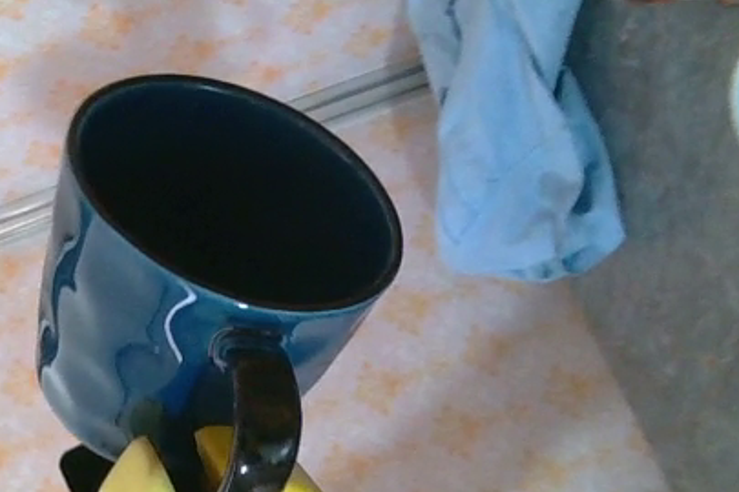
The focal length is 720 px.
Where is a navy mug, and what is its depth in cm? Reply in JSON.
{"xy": [225, 246], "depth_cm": 23.9}
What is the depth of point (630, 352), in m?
0.643
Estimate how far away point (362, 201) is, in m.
0.212
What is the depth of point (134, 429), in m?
0.189
